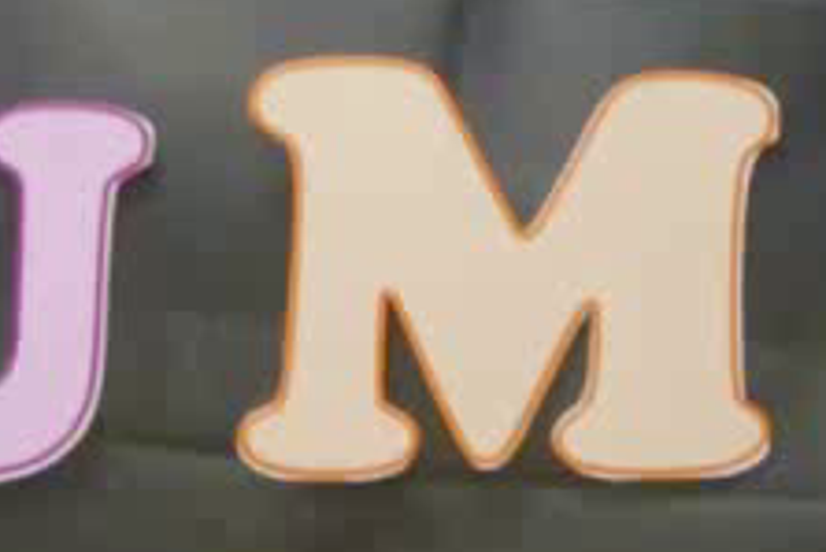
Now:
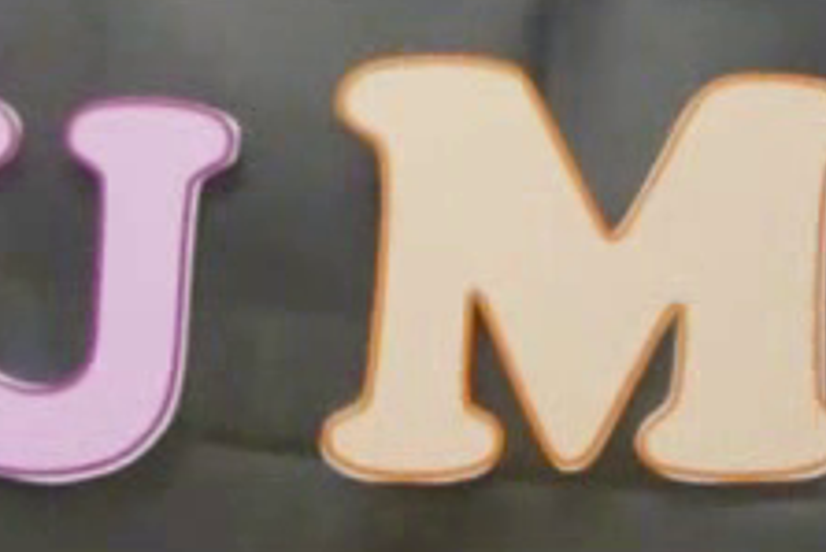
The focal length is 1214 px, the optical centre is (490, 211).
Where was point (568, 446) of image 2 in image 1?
[484, 444]
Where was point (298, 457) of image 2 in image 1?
[216, 456]
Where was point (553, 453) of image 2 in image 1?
[469, 451]
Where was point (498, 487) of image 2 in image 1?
[415, 485]
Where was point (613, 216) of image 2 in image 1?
[525, 215]
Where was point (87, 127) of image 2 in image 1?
[6, 131]
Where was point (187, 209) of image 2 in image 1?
[104, 211]
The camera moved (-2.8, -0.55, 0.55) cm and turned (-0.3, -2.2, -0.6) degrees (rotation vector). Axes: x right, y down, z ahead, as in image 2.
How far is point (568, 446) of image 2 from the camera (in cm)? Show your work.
Same point in image 1: (484, 444)
Lens distortion: too large to triangulate
Estimated depth ≈ 79.6 cm
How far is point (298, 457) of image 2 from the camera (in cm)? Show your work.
Same point in image 1: (216, 456)
Lens distortion: too large to triangulate
Estimated depth ≈ 80.0 cm
